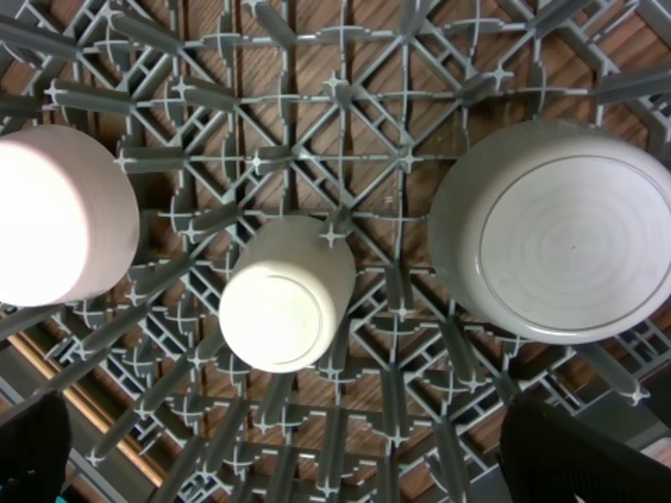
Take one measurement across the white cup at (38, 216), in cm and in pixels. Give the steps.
Actual size ≈ 10.1 cm
Edges: (14, 133), (63, 302)
Apparent size = sqrt((63 - 14)^2 + (302 - 133)^2) = 176 px
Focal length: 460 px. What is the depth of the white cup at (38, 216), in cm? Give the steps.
Distance from the camera = focal length * actual size / apparent size = 460 * 10.1 / 176 = 26.4 cm
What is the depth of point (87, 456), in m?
0.338
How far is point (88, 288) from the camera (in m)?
0.279
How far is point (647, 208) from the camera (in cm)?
19.4
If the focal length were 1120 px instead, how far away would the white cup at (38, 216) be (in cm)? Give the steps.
Distance from the camera = focal length * actual size / apparent size = 1120 * 10.1 / 176 = 64.3 cm
